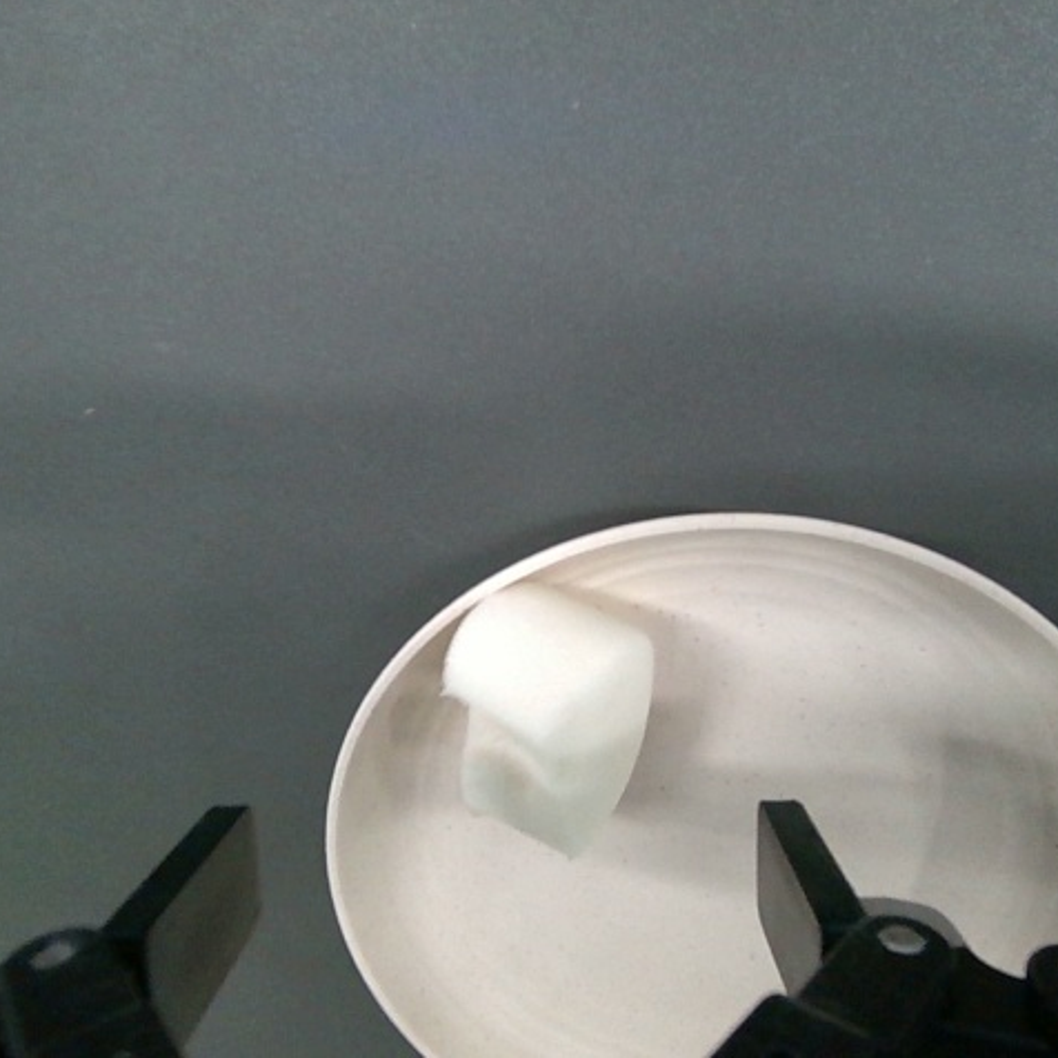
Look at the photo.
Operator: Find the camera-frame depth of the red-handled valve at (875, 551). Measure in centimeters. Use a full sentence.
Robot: No red-handled valve in view, so I can't say.
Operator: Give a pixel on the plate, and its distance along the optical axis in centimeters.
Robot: (1003, 681), 19.8 cm
